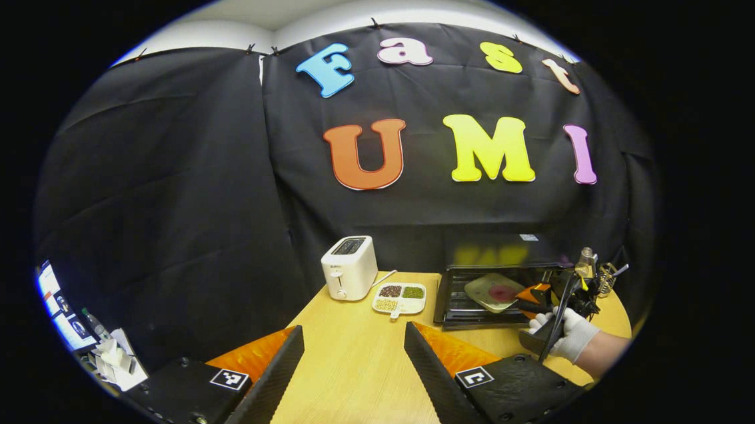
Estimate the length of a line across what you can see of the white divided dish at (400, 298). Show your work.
Actual size ≈ 15.0 cm
Opposite edges: (372, 300), (425, 300)
Size in the image = 425 − 372 = 53 px
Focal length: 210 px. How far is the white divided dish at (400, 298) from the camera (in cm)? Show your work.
Depth = focal length × actual size / size in the image = 210 × 15.0 / 53 = 59.4 cm
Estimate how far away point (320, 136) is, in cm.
72.1
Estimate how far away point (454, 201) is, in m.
0.681
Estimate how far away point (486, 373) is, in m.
0.062
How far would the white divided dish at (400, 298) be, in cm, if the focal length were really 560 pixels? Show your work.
Depth = focal length × actual size / size in the image = 560 × 15.0 / 53 = 158.5 cm
